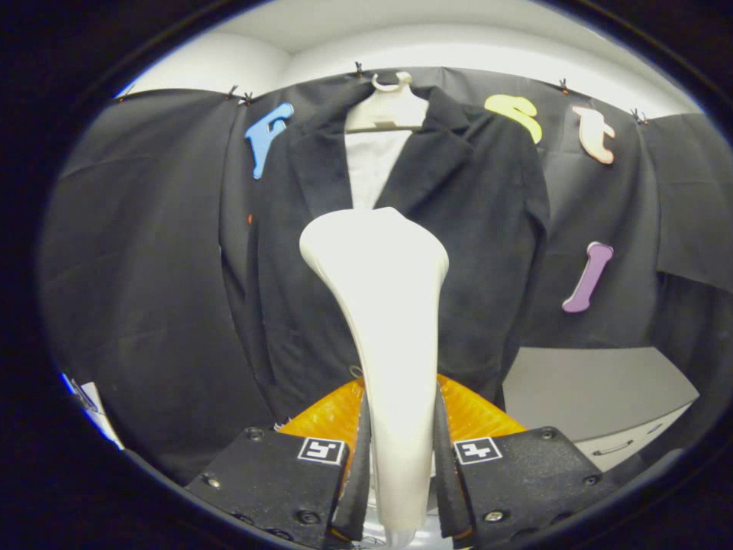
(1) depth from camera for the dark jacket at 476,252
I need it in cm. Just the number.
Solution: 25.4
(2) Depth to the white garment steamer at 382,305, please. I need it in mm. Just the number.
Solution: 126
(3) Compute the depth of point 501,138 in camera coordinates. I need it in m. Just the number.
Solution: 0.234
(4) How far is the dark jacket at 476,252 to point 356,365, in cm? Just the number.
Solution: 21.7
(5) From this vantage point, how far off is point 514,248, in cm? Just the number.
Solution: 24.7
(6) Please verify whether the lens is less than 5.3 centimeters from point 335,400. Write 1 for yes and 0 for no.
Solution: 0
